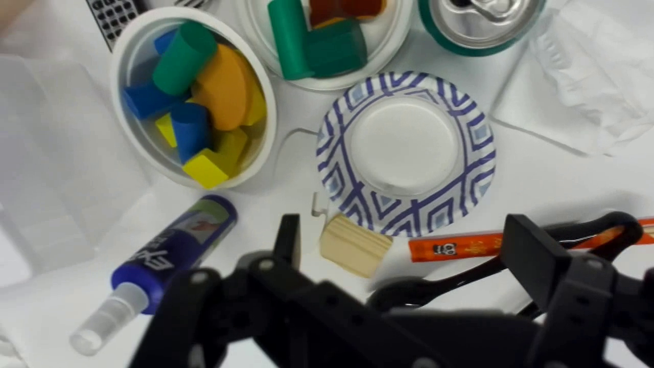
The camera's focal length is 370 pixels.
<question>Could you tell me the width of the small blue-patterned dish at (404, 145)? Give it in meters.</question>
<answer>0.143 m</answer>
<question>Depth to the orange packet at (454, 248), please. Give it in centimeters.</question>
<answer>37.5 cm</answer>
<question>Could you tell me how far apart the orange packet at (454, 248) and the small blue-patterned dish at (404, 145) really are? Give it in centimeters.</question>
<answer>11.8 cm</answer>
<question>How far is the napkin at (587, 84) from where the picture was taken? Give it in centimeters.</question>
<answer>29.5 cm</answer>
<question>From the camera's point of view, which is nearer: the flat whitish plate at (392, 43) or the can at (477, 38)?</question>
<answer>the can</answer>
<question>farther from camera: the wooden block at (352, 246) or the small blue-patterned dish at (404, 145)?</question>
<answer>the wooden block</answer>
